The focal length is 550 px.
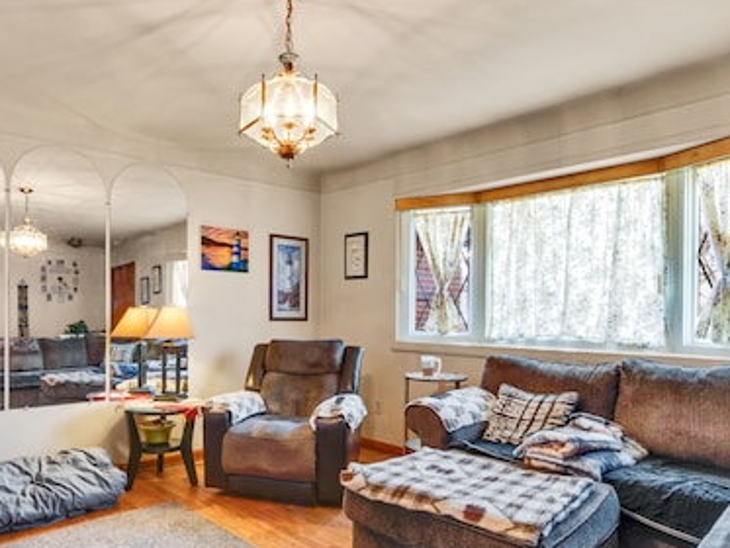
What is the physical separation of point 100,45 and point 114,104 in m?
0.76

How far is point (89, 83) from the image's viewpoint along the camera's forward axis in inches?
120

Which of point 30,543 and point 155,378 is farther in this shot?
point 155,378

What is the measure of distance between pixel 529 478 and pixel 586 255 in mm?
2004

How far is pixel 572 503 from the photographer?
6.39ft

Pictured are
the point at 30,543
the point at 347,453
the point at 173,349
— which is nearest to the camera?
the point at 30,543

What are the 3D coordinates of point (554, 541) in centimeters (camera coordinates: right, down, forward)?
(60, 86, 178)

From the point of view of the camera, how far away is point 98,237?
3688mm

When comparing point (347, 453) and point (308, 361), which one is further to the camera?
point (308, 361)

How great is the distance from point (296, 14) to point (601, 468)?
2365 millimetres

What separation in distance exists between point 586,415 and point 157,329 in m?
2.68

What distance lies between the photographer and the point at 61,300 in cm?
347

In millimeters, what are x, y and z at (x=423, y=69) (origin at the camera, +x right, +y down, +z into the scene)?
(286, -1077, 3145)

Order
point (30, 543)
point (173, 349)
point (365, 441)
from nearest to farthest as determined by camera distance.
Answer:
point (30, 543)
point (173, 349)
point (365, 441)

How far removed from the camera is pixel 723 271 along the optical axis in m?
3.27

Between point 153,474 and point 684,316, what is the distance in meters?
3.52

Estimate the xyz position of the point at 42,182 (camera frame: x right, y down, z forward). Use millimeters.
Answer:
(-2132, -600, 3442)

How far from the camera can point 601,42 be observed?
9.69ft

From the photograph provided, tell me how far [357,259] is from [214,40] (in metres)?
2.52

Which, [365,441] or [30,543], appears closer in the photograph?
[30,543]

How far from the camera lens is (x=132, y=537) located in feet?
8.44

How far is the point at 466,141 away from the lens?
14.0 ft

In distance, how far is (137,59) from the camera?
2805mm
